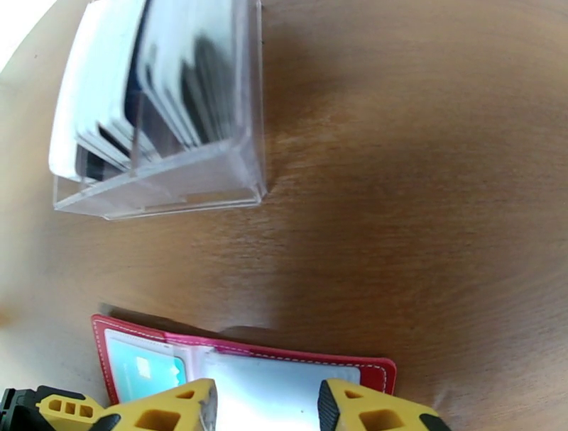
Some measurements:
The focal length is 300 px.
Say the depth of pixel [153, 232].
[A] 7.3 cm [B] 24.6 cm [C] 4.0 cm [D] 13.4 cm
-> D
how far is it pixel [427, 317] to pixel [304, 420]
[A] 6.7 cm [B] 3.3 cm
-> A
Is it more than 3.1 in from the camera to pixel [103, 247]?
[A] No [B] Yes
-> B
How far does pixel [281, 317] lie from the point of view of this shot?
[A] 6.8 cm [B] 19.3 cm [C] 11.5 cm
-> C
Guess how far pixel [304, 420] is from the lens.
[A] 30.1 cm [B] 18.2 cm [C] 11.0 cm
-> C
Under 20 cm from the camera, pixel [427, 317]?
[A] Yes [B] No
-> A
